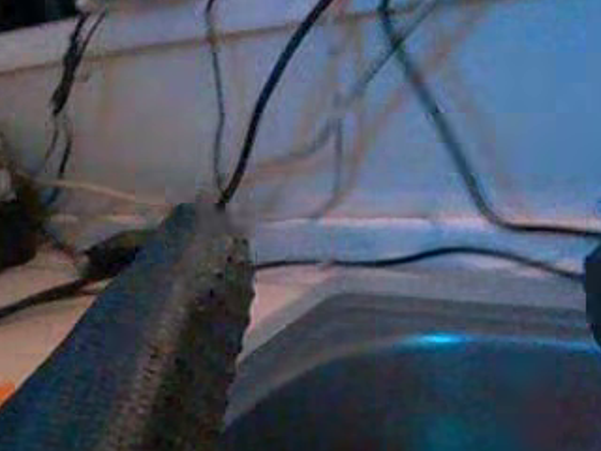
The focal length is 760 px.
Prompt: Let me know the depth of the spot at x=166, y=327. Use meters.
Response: I'd say 0.074 m.

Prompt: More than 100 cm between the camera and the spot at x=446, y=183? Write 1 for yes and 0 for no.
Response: 0

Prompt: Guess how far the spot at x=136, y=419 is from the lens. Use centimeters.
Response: Around 6.5 cm.

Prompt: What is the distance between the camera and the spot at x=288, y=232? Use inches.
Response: About 25.8 in.

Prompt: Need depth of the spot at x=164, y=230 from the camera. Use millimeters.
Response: The camera is 96 mm from the spot at x=164, y=230.

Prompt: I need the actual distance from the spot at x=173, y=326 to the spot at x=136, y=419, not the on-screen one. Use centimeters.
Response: Around 1.2 cm.

